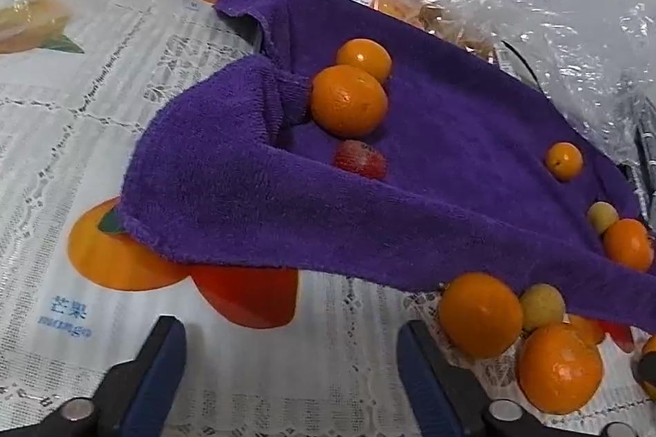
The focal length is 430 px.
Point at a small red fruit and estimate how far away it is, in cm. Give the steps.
Pixel: (360, 159)
Endpoints: (336, 150), (386, 167)
Size in pixels = sqrt((386 - 336)^2 + (167 - 150)^2) = 53 px
Actual size ≈ 2.3 cm
Distance from the camera = focal length * actual size / size in pixels = 430 * 2.3 / 53 = 18.7 cm
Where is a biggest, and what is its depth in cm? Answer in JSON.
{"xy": [349, 99], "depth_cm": 19.8}
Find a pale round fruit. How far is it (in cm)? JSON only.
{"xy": [542, 305], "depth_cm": 16.7}
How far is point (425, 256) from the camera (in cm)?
16.0
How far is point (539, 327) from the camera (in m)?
0.161
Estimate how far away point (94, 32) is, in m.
0.214
